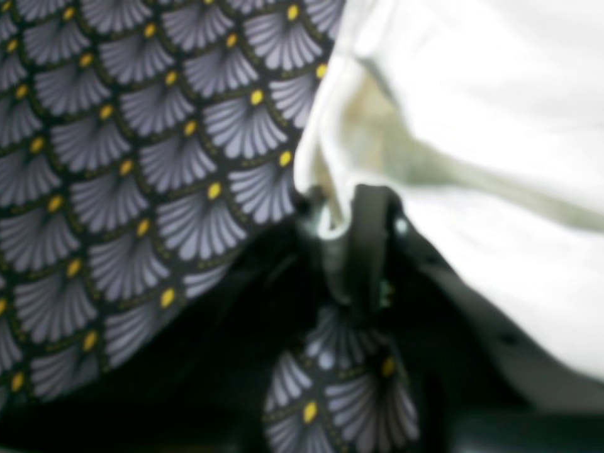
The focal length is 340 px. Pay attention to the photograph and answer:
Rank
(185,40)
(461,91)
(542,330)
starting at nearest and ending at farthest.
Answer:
(542,330) → (461,91) → (185,40)

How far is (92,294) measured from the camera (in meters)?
0.129

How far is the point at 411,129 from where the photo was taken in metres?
0.120

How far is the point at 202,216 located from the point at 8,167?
84 millimetres

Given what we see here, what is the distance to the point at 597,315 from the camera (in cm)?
9.7

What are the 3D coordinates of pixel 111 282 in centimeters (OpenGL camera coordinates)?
(-6.7, -2.0, -13.0)

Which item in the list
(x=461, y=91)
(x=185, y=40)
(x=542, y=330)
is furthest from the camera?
(x=185, y=40)

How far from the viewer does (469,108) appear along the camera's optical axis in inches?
4.67

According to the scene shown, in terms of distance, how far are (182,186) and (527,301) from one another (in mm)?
127

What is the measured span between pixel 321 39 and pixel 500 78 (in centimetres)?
7.2

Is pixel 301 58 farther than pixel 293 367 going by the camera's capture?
Yes

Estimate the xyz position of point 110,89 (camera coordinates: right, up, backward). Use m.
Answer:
(-0.078, 0.057, -0.151)

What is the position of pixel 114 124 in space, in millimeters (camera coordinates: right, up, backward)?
(-75, 41, -147)

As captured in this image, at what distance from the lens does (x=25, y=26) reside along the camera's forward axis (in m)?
0.167

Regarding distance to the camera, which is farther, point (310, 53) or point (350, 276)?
point (310, 53)

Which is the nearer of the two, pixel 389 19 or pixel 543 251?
pixel 543 251

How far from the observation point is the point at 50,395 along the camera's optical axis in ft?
0.402

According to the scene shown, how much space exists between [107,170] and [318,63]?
0.093m

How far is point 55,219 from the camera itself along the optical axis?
139mm

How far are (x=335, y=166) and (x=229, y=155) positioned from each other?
0.042m

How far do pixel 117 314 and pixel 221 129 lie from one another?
76 millimetres

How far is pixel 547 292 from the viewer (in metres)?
0.101

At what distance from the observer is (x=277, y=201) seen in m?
0.127
